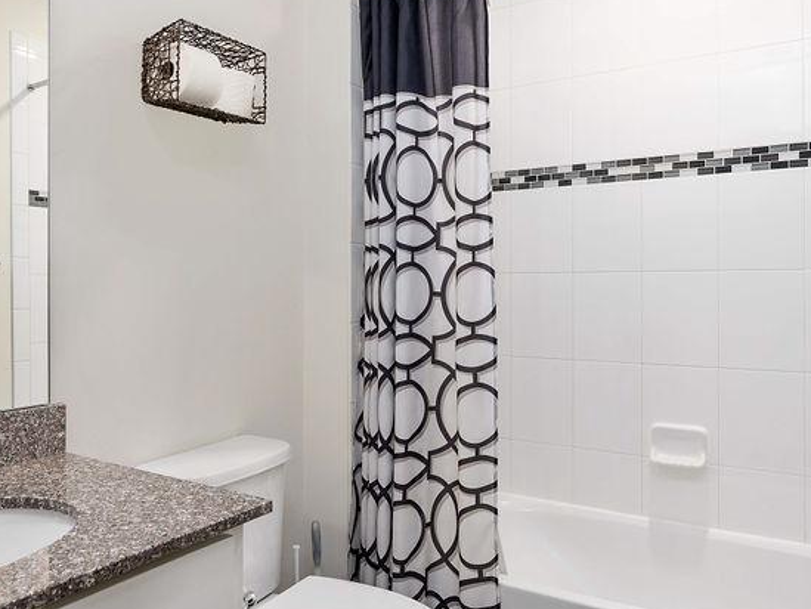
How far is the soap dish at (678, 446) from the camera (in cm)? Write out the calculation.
Edge pixels: (647, 445), (709, 445)
True size ≈ 20.3 cm
Apparent size = 709 - 647 = 62 px
Focal length ≈ 670 px
Depth = focal length · true size / apparent size = 670 · 20.3 / 62 = 219.4 cm
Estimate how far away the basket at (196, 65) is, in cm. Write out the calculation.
Edge pixels: (140, 56), (267, 86)
True size ≈ 31.3 cm
Apparent size = √((267 - 140)² + (86 - 56)²) = 130 px
Depth = focal length · true size / apparent size = 670 · 31.3 / 130 = 161.3 cm
